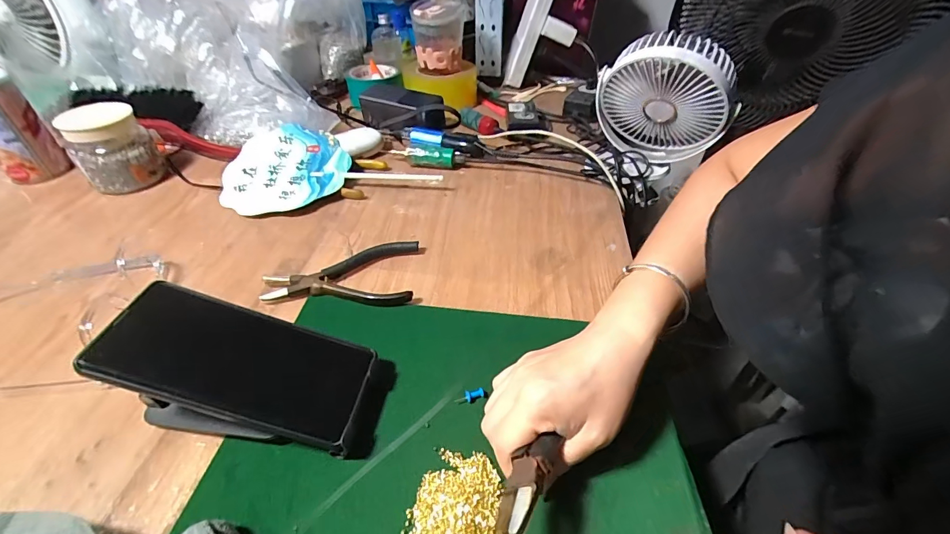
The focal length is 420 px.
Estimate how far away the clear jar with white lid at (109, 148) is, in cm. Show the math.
Edge pixels: (85, 104), (142, 190)
Physical size across the view: about 12.9 cm
Size in pixels = sqrt((142 - 85)^2 + (190 - 104)^2) = 103 px
Distance from the camera = focal length * physical size / size in pixels = 420 * 12.9 / 103 = 52.6 cm
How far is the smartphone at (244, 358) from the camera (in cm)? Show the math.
Edge pixels: (85, 346), (355, 430)
Physical size across the view: about 19.1 cm
Size in pixels = sqrt((355 - 85)^2 + (430 - 346)^2) = 283 px
Distance from the camera = focal length * physical size / size in pixels = 420 * 19.1 / 283 = 28.3 cm
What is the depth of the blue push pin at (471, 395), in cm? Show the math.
Edge pixels: (454, 401), (488, 394)
Physical size across the view: about 2.6 cm
Size in pixels = sqrt((488 - 454)^2 + (401 - 394)^2) = 35 px
Distance from the camera = focal length * physical size / size in pixels = 420 * 2.6 / 35 = 31.2 cm
